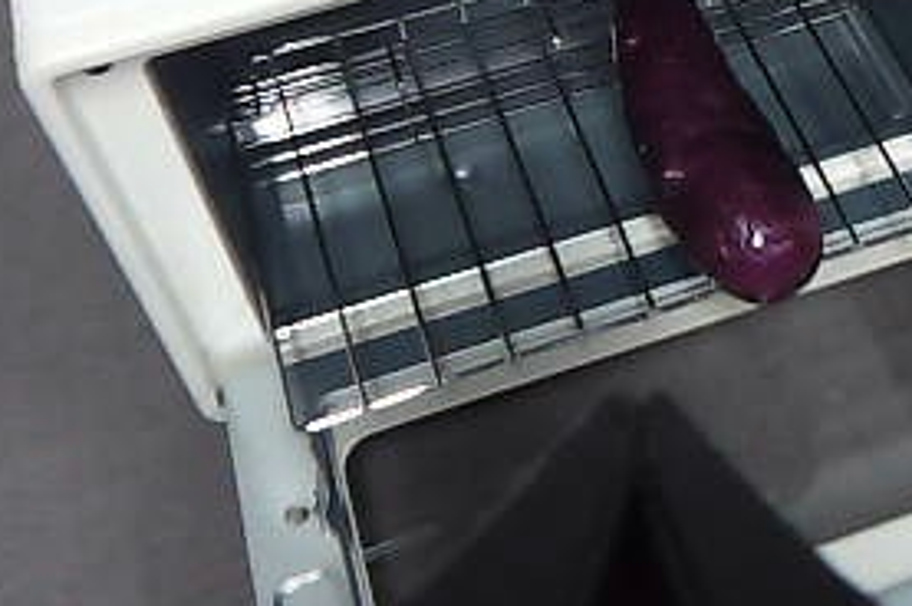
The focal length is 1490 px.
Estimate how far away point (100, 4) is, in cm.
38.1
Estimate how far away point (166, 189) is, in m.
0.422
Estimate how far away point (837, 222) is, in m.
0.531
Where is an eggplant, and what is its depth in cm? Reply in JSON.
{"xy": [729, 192], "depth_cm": 44.0}
